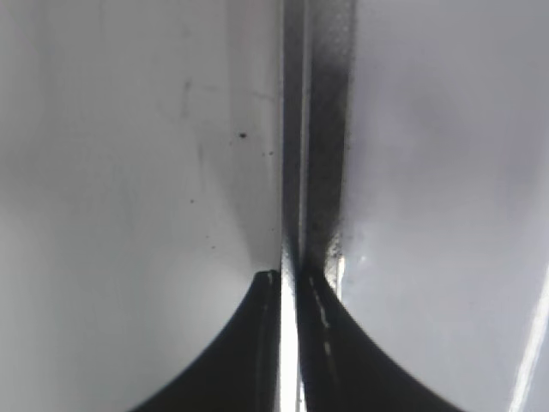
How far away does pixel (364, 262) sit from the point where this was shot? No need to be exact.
12 cm.
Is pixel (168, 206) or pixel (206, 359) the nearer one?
Pixel (206, 359).
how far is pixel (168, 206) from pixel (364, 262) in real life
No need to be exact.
6 cm.
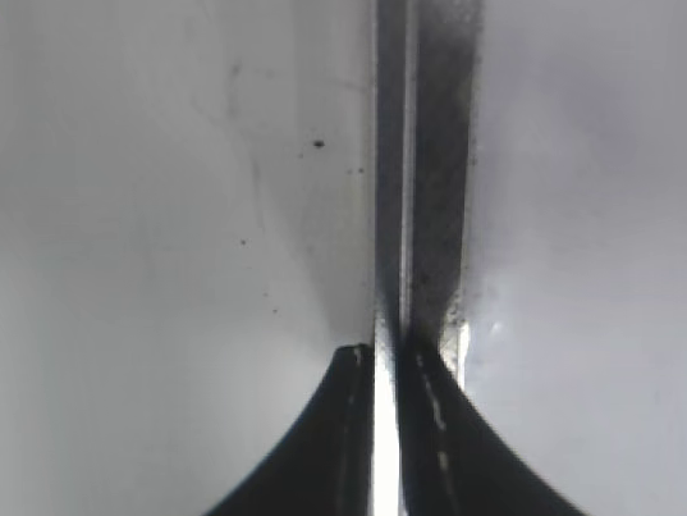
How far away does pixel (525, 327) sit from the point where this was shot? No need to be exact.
12 cm.
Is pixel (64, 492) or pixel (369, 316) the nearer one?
Pixel (369, 316).
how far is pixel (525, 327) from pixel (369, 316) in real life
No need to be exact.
3 cm.
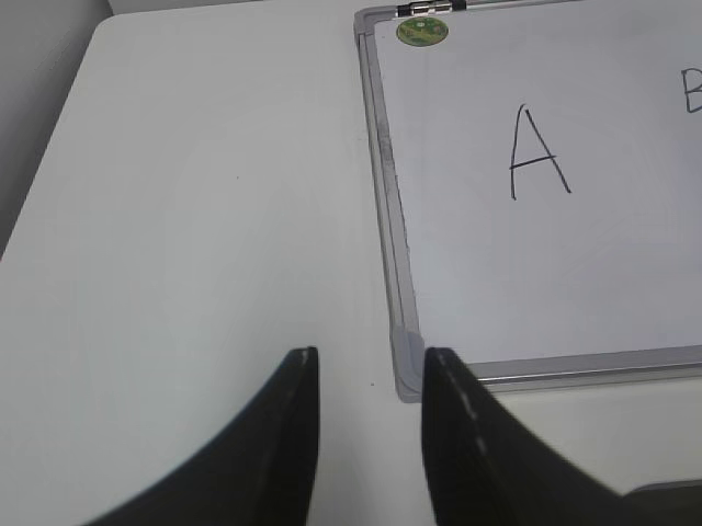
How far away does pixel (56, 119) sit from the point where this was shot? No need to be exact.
60 cm.
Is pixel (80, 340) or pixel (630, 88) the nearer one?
Pixel (80, 340).
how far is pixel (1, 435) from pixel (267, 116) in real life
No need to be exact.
33 cm.
